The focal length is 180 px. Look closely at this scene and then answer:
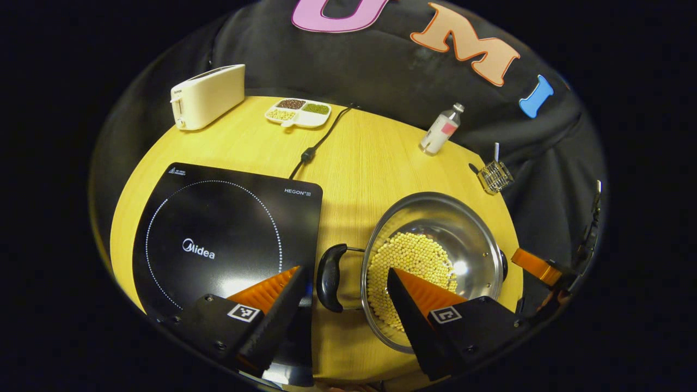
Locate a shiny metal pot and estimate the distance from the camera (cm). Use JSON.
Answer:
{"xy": [468, 234], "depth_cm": 24.6}

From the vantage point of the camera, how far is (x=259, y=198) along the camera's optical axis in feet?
0.619

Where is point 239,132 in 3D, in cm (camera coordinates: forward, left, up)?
(31.2, 24.8, 17.0)

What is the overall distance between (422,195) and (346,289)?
0.573ft

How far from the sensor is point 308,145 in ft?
1.110

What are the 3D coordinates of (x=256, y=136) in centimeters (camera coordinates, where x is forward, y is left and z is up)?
(31.8, 20.1, 15.3)

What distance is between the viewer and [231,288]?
12.3cm

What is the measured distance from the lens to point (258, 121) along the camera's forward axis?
34.9cm

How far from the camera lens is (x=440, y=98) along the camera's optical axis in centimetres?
39.4

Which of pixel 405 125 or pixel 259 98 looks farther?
pixel 405 125

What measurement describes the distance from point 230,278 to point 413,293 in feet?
0.552

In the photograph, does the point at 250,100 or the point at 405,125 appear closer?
the point at 250,100

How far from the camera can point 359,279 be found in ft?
0.678

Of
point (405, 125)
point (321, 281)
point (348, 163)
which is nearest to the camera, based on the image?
point (321, 281)

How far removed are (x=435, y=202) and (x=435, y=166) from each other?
0.243m

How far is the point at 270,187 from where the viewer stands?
20.1cm

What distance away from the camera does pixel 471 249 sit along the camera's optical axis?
0.788 feet

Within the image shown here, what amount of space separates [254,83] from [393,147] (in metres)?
0.530
